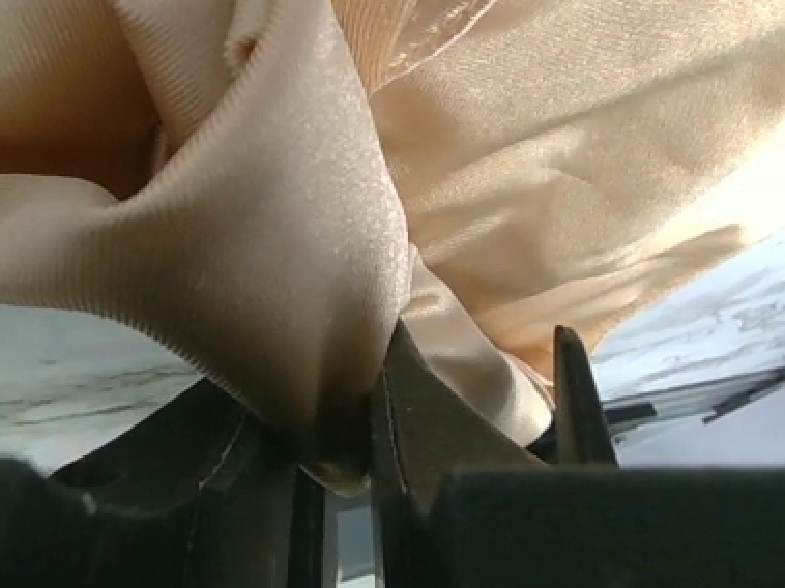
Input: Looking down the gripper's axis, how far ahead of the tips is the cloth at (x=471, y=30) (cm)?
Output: 0.6
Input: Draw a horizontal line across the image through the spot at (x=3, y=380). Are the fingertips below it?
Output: No
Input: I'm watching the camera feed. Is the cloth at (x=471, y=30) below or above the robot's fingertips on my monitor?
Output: Above
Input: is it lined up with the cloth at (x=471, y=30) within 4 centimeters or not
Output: No
